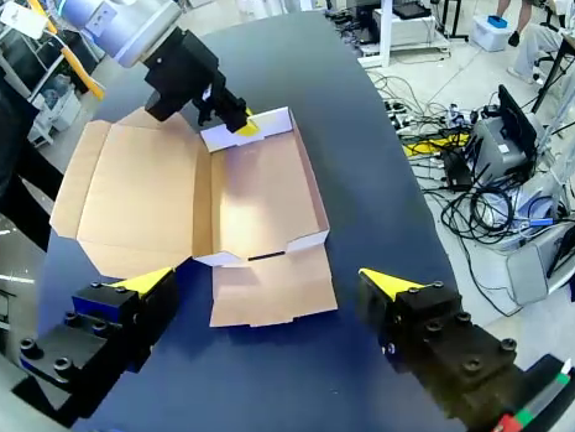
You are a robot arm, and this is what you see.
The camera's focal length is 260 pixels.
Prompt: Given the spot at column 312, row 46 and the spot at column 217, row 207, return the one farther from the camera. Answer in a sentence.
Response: For the spot at column 312, row 46 versus the spot at column 217, row 207, the deeper object is the spot at column 312, row 46.

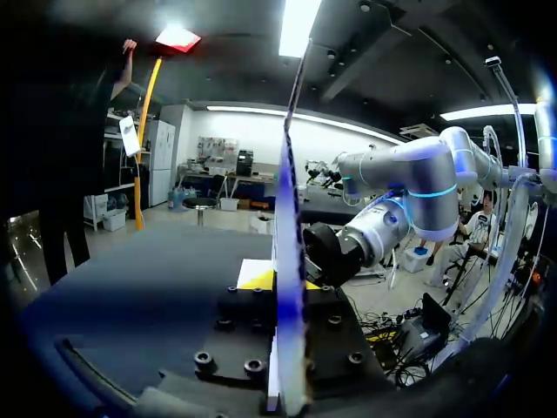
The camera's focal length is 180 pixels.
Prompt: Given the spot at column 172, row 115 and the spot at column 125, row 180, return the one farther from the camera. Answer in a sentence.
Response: For the spot at column 172, row 115 versus the spot at column 125, row 180, the deeper object is the spot at column 172, row 115.

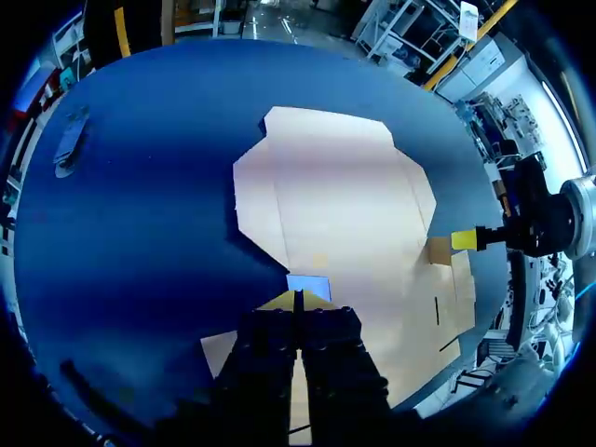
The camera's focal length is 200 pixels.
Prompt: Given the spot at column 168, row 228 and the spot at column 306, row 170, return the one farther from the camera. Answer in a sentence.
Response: For the spot at column 168, row 228 versus the spot at column 306, row 170, the deeper object is the spot at column 306, row 170.

